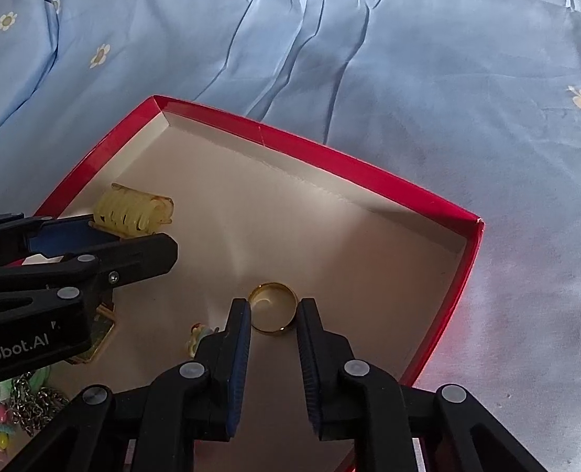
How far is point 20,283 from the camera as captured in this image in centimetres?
7.5

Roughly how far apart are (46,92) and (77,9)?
6.80 inches

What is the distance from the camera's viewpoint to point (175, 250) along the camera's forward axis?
14.1 centimetres

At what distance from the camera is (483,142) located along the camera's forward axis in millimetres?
146

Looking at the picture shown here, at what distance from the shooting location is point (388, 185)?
0.430 feet

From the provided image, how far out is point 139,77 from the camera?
30.7 cm

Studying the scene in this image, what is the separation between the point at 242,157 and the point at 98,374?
14.1cm

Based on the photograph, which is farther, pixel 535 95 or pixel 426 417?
pixel 535 95

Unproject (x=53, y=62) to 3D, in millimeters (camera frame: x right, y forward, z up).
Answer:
(-476, 450, 351)

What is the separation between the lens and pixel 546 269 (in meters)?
0.110

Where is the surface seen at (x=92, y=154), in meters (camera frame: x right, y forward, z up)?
(-0.127, 0.174, 0.052)

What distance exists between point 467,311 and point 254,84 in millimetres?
233

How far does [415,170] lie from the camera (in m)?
0.154

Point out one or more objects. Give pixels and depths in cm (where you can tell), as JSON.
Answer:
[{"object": "clip", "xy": [131, 211], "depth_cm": 14.2}, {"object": "gold ring", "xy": [273, 306]}]

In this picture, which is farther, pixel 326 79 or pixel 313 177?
pixel 326 79

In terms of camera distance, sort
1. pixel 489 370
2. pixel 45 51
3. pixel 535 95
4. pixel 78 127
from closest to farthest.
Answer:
1. pixel 489 370
2. pixel 535 95
3. pixel 78 127
4. pixel 45 51

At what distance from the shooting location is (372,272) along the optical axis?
5.19 inches

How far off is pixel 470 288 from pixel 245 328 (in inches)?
3.72
